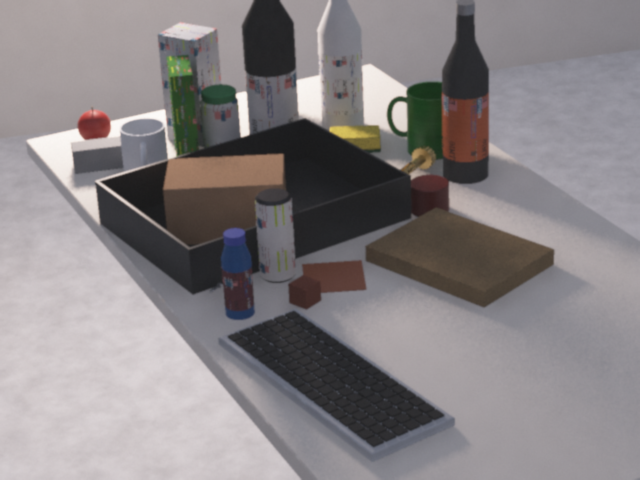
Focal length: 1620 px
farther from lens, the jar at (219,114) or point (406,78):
point (406,78)
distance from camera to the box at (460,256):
7.8 feet
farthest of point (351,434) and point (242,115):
point (242,115)
